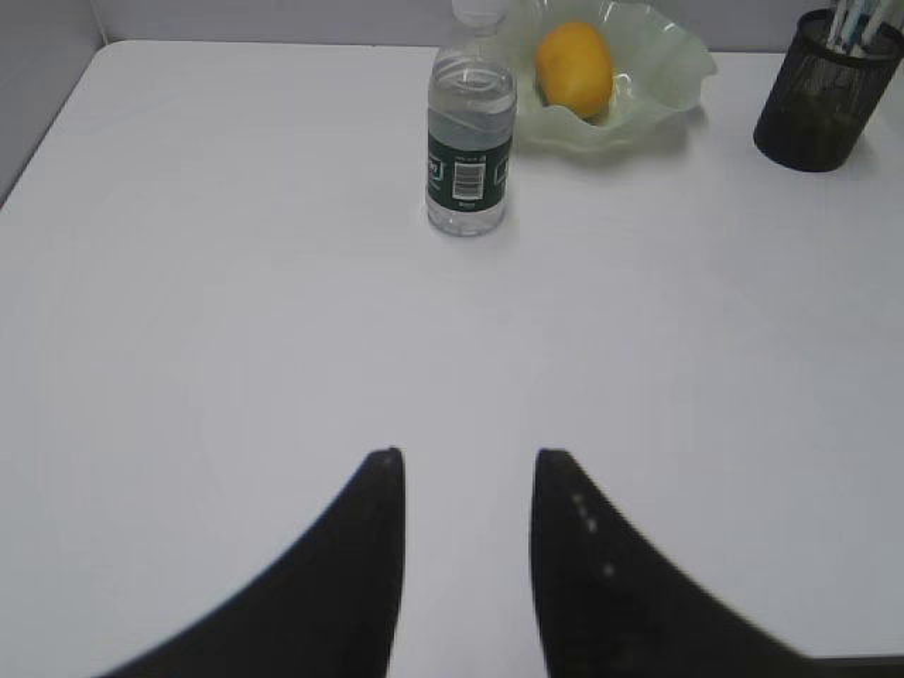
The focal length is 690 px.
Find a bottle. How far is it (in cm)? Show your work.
Location: (472, 98)
Endpoints: (428, 117), (513, 118)
Apparent size = sqrt((513 - 428)^2 + (118 - 117)^2) = 85 px
Actual size: about 5.5 cm
Depth = focal length * actual size / apparent size = 690 * 5.5 / 85 = 44.6 cm
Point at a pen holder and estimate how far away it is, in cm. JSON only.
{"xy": [827, 92], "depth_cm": 53.6}
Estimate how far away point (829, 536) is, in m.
0.363
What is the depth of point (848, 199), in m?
0.553
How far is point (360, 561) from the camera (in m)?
0.082
